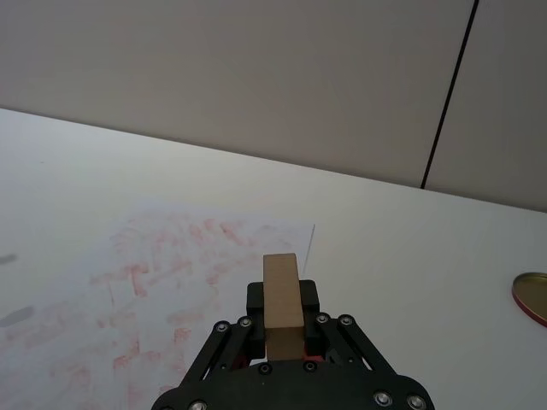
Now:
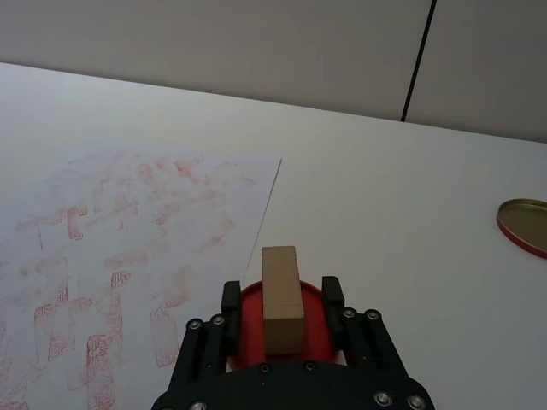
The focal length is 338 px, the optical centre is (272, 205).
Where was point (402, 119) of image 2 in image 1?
[422, 186]
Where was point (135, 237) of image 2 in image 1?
[191, 296]
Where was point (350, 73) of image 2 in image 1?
[376, 145]
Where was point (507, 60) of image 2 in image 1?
[517, 142]
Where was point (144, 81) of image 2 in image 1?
[187, 142]
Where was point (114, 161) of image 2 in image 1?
[168, 221]
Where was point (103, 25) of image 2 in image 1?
[157, 95]
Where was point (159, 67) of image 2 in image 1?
[203, 131]
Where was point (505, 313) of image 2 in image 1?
[523, 385]
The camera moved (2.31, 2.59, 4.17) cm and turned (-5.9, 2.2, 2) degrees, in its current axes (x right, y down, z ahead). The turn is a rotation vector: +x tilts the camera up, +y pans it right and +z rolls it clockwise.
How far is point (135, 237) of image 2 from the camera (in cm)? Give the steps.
Match in image 1: (191, 296)
Lens distortion: small
Without the rotation = (191, 296) rotated by (5.9, -2.2, -2) degrees = (182, 263)
Parallax in x = 182 - 135 = 47 px
Pixels from centre = 182 - 272 = -90 px
Depth = (focal length * move right - pixels from centre * move ahead) / parallax = (338 * 2.31 - (-90) * 4.17) / 47 = (780.78 - (-375.3)) / 47 = 1156.08 / 47 = 24.6 cm
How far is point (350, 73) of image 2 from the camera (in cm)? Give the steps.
Match in image 1: (376, 145)
Lens distortion: small
Without the rotation = (376, 145) rotated by (5.9, -2.2, -2) degrees = (362, 106)
Parallax in y = 106 - 73 = 33 px
Pixels from centre = 106 - 205 = -99 px
Depth = (focal length * move down - pixels from centre * move ahead) / parallax = (338 * 2.59 - (-99) * 4.17) / 33 = (875.42 - (-412.83)) / 33 = 1288.25 / 33 = 39.0 cm
